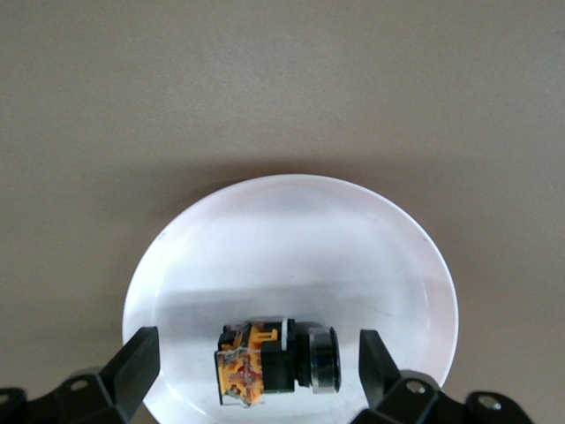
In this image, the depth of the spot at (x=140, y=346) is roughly 13 centimetres.
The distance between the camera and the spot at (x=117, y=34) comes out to 17 centimetres.
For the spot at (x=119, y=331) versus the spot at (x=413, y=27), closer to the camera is the spot at (x=413, y=27).
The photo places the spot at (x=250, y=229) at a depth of 19 centimetres.
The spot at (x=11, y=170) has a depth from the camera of 18 centimetres.
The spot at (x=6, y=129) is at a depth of 18 centimetres.
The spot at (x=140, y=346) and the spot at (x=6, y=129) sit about 14 centimetres from each other.
